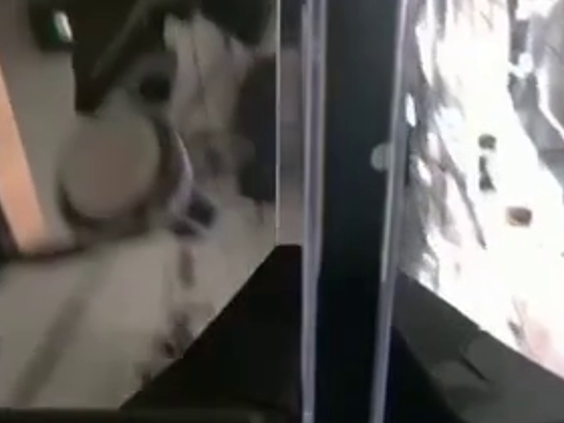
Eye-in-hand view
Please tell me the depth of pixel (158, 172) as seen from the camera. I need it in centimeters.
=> 52.8
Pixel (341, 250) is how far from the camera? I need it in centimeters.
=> 7.2
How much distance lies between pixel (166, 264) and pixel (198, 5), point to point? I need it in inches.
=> 158.7
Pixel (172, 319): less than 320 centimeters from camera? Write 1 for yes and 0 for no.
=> 0
